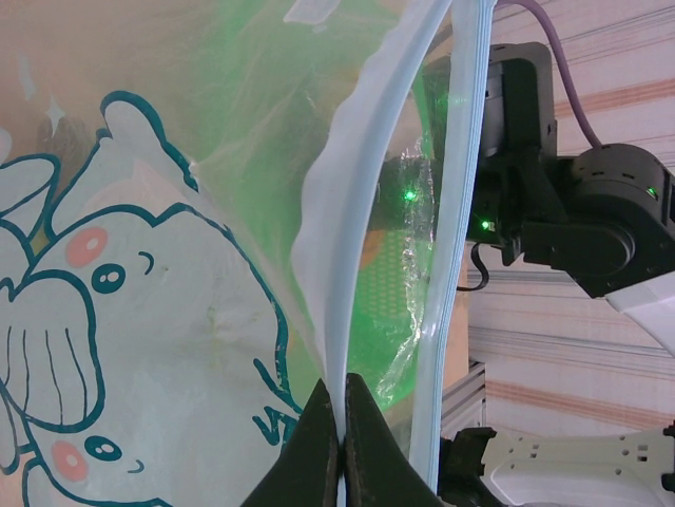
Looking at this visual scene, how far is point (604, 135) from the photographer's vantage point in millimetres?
676

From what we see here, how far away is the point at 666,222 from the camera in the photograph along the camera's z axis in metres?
0.216

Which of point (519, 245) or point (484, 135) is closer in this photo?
point (484, 135)

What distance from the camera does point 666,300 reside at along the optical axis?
0.758 ft

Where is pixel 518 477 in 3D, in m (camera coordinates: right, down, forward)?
(0.208, 0.255, 0.458)

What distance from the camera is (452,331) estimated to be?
0.717 metres

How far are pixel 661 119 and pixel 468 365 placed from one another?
52.2cm

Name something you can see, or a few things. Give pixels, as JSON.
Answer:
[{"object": "zipper", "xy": [452, 232]}]

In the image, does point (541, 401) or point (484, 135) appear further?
point (541, 401)

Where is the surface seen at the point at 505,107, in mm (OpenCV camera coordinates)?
(97, -80, 229)

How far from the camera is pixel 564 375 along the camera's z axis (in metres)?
0.732

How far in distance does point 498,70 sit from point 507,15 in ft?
2.240

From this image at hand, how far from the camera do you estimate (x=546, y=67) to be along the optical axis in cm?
22.3

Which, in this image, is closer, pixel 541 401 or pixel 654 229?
pixel 654 229

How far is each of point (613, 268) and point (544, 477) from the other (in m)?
0.331

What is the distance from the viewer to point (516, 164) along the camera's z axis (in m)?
0.234

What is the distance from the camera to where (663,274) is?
224mm

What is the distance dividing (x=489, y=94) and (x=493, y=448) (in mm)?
440
